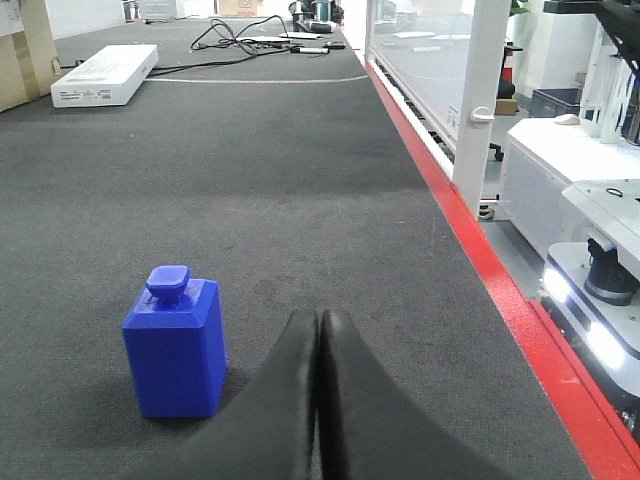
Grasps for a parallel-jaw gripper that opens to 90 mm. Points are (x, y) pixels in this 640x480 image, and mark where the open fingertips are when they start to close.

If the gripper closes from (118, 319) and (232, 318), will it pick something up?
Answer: Yes

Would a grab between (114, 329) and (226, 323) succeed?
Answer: Yes

